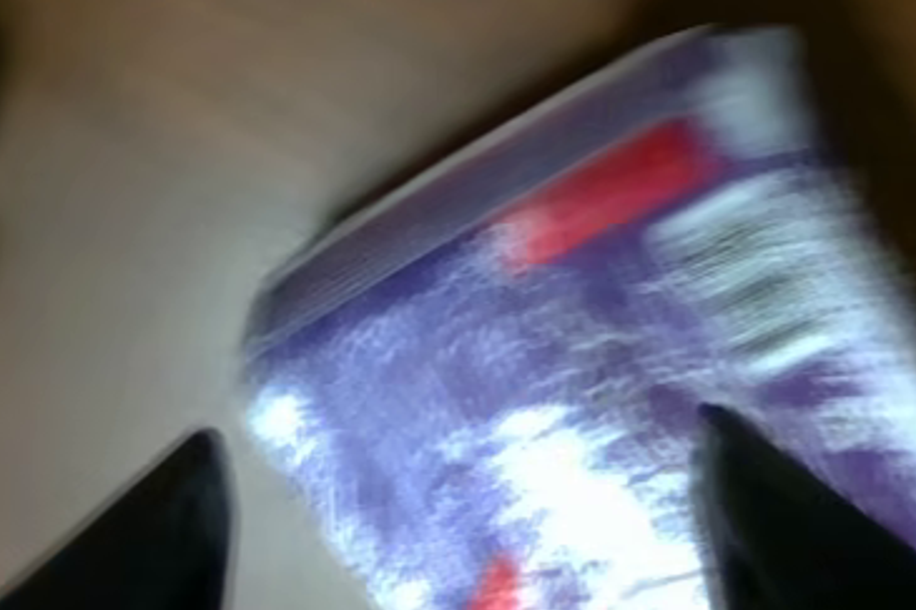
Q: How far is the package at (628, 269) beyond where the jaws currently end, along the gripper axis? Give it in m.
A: About 0.052 meters.
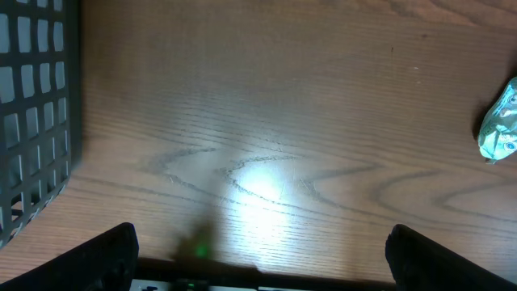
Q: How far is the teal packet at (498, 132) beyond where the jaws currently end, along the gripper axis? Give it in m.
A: About 0.206 meters.
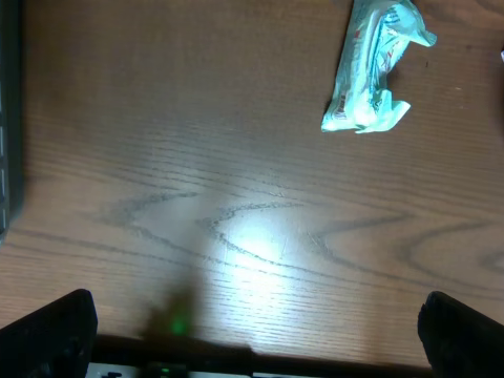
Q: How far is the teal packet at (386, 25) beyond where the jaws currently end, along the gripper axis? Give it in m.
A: About 0.203 meters.
